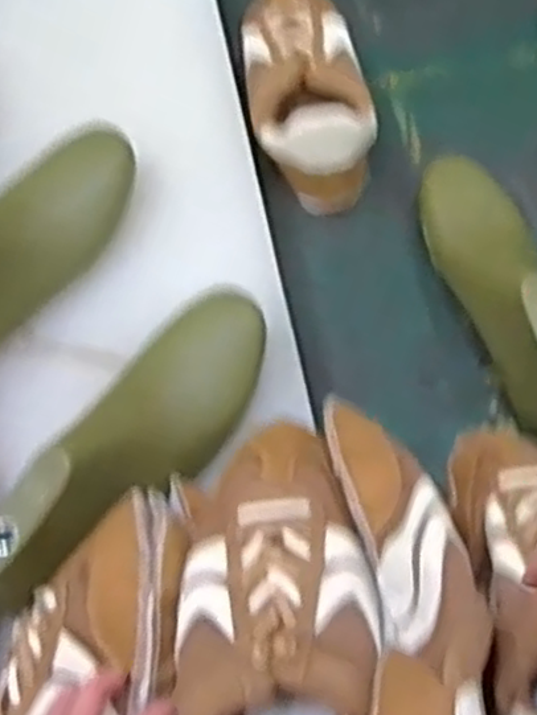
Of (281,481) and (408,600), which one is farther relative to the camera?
(281,481)

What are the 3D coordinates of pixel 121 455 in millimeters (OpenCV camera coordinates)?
(-89, 61, 569)

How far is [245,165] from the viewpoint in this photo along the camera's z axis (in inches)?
29.72

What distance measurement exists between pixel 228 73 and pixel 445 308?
283mm

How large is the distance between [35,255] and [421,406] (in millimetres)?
303

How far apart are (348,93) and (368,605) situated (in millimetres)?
461

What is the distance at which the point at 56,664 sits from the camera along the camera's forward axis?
516mm

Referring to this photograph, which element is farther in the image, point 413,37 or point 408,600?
point 413,37

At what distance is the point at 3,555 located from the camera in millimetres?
535

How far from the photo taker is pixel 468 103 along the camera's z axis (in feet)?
2.659

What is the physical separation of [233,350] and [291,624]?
0.224m

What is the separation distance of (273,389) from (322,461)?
0.135 m

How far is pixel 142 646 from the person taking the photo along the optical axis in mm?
495

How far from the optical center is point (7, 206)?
0.658 m

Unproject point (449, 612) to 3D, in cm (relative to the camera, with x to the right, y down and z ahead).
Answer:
(8.9, 12.6, 42.6)

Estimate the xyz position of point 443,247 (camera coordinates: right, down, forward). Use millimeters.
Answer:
(142, -88, 705)

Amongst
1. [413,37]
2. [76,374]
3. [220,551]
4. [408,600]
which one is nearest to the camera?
[408,600]

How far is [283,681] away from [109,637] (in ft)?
0.371

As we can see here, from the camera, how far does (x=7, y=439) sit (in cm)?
66.1

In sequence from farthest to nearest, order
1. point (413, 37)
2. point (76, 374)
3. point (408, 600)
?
point (413, 37) → point (76, 374) → point (408, 600)

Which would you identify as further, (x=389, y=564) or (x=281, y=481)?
(x=281, y=481)

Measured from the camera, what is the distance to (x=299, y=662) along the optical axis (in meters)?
0.442

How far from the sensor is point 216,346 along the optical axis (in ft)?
2.047
